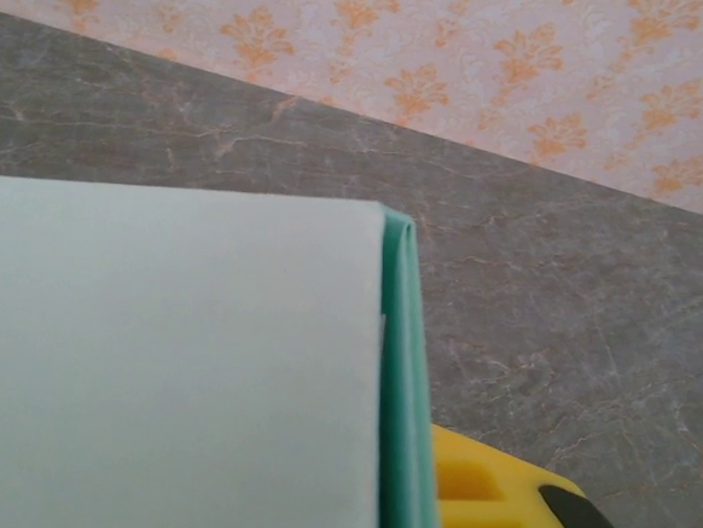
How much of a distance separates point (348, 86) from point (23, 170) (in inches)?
10.12

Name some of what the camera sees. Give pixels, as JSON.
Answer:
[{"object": "card", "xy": [163, 369]}]

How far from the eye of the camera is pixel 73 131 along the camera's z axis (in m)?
0.327

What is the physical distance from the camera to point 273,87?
41.3 centimetres

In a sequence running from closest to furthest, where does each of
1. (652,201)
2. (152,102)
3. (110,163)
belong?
(110,163) < (152,102) < (652,201)

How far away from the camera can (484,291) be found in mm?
364

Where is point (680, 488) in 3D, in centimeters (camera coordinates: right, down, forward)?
(22.5, 15.4, 32.4)

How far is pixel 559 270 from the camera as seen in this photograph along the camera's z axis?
0.401 m

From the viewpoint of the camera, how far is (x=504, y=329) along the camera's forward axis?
350mm

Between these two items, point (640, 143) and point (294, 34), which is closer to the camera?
point (294, 34)

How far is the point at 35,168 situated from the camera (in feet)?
0.993

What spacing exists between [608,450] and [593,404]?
3.1 centimetres

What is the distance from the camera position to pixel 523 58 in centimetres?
38.3

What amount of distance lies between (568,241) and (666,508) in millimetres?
214

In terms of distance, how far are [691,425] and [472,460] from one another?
1.255ft

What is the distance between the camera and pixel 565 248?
41.9 cm

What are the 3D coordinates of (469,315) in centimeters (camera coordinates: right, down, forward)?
(8.6, 3.8, 34.7)

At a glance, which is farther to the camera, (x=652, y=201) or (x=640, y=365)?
(x=652, y=201)
